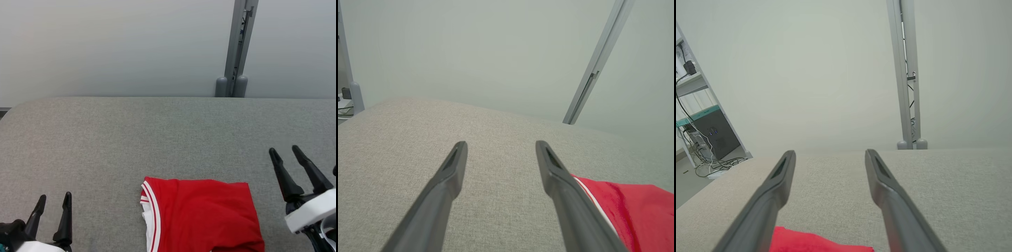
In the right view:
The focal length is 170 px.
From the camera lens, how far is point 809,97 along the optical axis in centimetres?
77.4

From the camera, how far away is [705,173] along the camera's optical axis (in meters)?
1.38

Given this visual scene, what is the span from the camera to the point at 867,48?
0.62m

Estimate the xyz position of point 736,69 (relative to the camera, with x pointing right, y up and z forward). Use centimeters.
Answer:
(-53.0, 27.8, 82.5)

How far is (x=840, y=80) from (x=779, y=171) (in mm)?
643

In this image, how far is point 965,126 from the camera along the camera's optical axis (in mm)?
640

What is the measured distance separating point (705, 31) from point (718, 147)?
1.12 m

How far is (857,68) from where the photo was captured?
66.0 centimetres

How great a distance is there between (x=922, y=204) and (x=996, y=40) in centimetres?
53.1

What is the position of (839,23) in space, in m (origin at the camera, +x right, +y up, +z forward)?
(-0.018, 0.349, 0.615)

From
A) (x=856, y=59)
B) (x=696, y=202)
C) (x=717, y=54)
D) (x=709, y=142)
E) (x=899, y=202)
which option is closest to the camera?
(x=899, y=202)

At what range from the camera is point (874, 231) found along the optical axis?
24.8cm

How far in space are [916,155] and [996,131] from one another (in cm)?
39.8

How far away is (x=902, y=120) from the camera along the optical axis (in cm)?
69.6

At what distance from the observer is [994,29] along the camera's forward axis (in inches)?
20.17

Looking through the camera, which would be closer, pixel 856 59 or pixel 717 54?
pixel 856 59

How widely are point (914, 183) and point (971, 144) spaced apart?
1.553ft

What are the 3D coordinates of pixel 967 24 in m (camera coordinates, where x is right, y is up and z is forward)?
(0.347, 0.286, 0.527)

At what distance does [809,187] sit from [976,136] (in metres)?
0.62

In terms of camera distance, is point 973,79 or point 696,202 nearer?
point 696,202

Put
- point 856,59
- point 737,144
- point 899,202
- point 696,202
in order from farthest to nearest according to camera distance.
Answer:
point 737,144, point 856,59, point 696,202, point 899,202

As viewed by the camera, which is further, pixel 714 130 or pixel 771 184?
pixel 714 130

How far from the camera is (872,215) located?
0.28m
